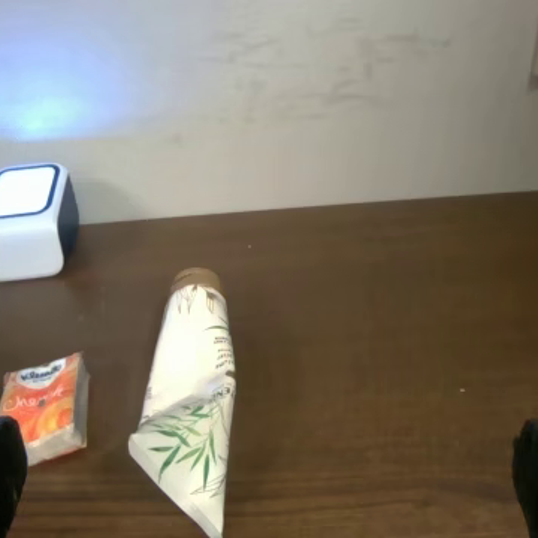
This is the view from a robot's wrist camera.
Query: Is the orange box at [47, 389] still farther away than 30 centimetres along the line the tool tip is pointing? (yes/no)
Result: no
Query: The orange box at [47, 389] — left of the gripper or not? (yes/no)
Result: yes
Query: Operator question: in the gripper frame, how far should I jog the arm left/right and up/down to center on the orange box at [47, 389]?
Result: left 14.7 centimetres, down 13.9 centimetres
